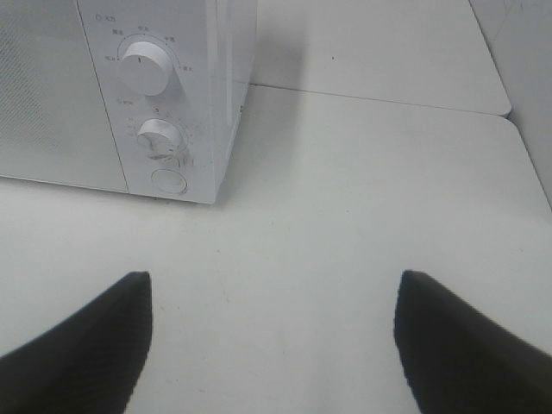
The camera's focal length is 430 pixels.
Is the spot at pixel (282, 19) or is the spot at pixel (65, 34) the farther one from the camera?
The spot at pixel (282, 19).

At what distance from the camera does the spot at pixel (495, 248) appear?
473 millimetres.

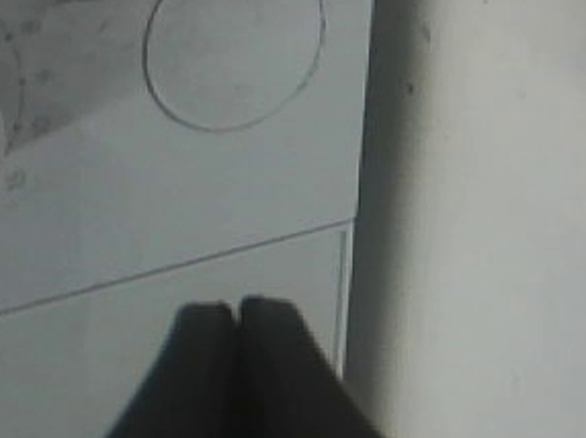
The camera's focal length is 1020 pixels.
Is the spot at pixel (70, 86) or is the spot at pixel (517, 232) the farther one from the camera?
The spot at pixel (517, 232).

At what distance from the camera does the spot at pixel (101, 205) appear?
188 millimetres.

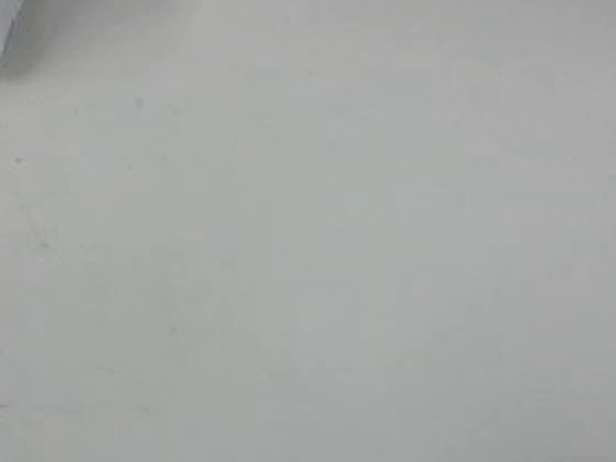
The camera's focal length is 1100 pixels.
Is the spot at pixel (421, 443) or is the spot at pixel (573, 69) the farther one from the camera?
The spot at pixel (573, 69).

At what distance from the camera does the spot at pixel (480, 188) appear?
513 millimetres.

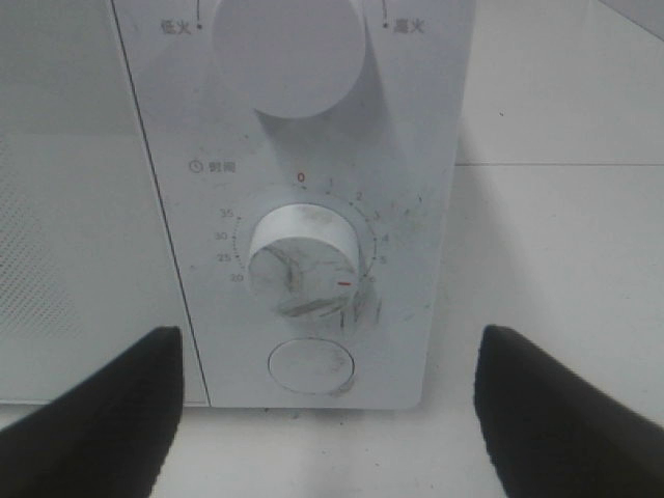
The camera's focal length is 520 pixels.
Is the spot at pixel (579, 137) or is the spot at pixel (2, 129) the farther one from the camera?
The spot at pixel (579, 137).

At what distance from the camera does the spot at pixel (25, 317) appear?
204 millimetres.

